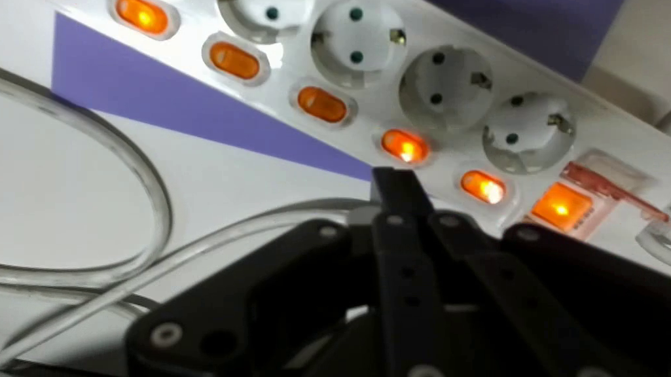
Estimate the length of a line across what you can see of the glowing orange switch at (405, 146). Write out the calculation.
Actual size ≈ 2.3 cm
Edges: (382, 136), (429, 157)
Size in the image = √((429 - 382)² + (157 - 136)²) = 51 px
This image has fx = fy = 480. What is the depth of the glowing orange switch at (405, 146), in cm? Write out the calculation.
Distance from the camera = focal length × actual size / size in the image = 480 × 2.3 / 51 = 21.6 cm
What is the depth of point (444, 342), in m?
0.076
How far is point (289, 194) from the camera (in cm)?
27.2
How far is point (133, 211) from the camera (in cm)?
27.9
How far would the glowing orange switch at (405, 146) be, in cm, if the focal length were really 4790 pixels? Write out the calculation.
Distance from the camera = focal length × actual size / size in the image = 4790 × 2.3 / 51 = 216.0 cm
